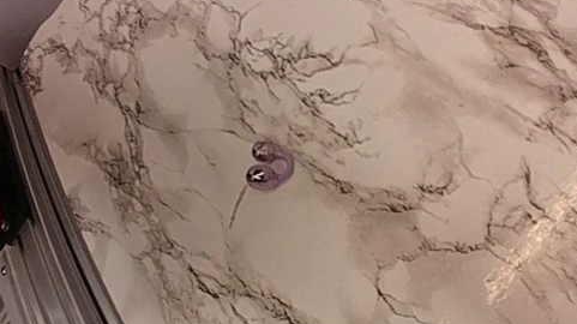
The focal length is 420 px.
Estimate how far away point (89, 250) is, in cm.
31.4
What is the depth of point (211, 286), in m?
0.25
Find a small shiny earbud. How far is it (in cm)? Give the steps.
Pixel: (274, 172)
Endpoints: (266, 190), (276, 144)
Size in the image = sqrt((276 - 266)**2 + (190 - 144)**2) = 47 px
Physical size ~ 2.9 cm
Distance from the camera = focal length * physical size / size in the image = 420 * 2.9 / 47 = 25.9 cm
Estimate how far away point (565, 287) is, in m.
0.15
